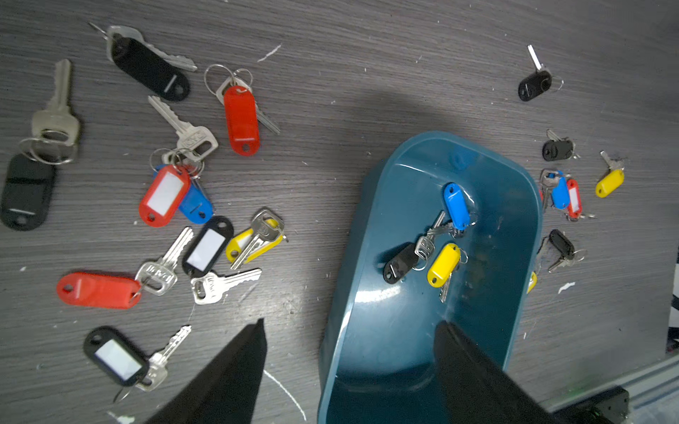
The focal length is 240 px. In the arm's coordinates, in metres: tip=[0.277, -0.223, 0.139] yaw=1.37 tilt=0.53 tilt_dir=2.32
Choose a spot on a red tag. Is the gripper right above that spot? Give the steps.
Red tag: pixel (166, 193)
Going straight down, the gripper lands at: (300, 258)
Gap right in the picture ≈ -0.096 m
Gap up in the picture ≈ 0.055 m
Picture right, in the arm's axes = (cos(yaw), sin(yaw)) = (cos(1.37), sin(1.37)) = (0.199, 0.980)
Picture up, in the arm's axes = (-sin(yaw), cos(yaw)) = (-0.980, 0.199)
Move = gap right × picture right + gap up × picture up = -0.096 × (0.199, 0.980) + 0.055 × (-0.980, 0.199) = (-0.073, -0.083) m
Goal = tip + move = (0.277, -0.223) + (-0.073, -0.083) = (0.204, -0.306) m
Length of the move = √((-0.073)² + (-0.083)²) = 0.111 m
Lined up (within 0.02 m)? 0.111 ≥ 0.02, so no
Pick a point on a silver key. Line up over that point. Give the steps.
Silver key: pixel (156, 374)
Going straight down, the gripper lands at: (300, 258)
Gap right in the picture ≈ -0.113 m
Gap up in the picture ≈ -0.078 m
Picture right, in the arm's axes = (cos(yaw), sin(yaw)) = (cos(1.37), sin(1.37)) = (0.199, 0.980)
Picture up, in the arm's axes = (-sin(yaw), cos(yaw)) = (-0.980, 0.199)
Move = gap right × picture right + gap up × picture up = -0.113 × (0.199, 0.980) + (-0.078) × (-0.980, 0.199) = (0.054, -0.126) m
Goal = tip + move = (0.277, -0.223) + (0.054, -0.126) = (0.331, -0.349) m
Length of the move = √(0.054² + (-0.126)²) = 0.137 m
Lined up already (within 0.02 m)? 0.137 ≥ 0.02, so no
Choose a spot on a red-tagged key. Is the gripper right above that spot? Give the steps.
Red-tagged key: pixel (83, 289)
Going straight down, the gripper lands at: (300, 258)
Gap right in the picture ≈ -0.151 m
Gap up in the picture ≈ -0.007 m
Picture right, in the arm's axes = (cos(yaw), sin(yaw)) = (cos(1.37), sin(1.37)) = (0.199, 0.980)
Picture up, in the arm's axes = (-sin(yaw), cos(yaw)) = (-0.980, 0.199)
Move = gap right × picture right + gap up × picture up = -0.151 × (0.199, 0.980) + (-0.007) × (-0.980, 0.199) = (-0.023, -0.149) m
Goal = tip + move = (0.277, -0.223) + (-0.023, -0.149) = (0.254, -0.372) m
Length of the move = √((-0.023)² + (-0.149)²) = 0.151 m
Lined up (within 0.02 m)? 0.151 ≥ 0.02, so no
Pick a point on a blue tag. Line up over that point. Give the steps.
Blue tag: pixel (453, 195)
Going straight down, the gripper lands at: (300, 258)
Gap right in the picture ≈ 0.158 m
Gap up in the picture ≈ 0.053 m
Picture right, in the arm's axes = (cos(yaw), sin(yaw)) = (cos(1.37), sin(1.37)) = (0.199, 0.980)
Picture up, in the arm's axes = (-sin(yaw), cos(yaw)) = (-0.980, 0.199)
Move = gap right × picture right + gap up × picture up = 0.158 × (0.199, 0.980) + 0.053 × (-0.980, 0.199) = (-0.020, 0.165) m
Goal = tip + move = (0.277, -0.223) + (-0.020, 0.165) = (0.257, -0.058) m
Length of the move = √((-0.020)² + 0.165²) = 0.166 m
Lined up already (within 0.02 m)? 0.166 ≥ 0.02, so no
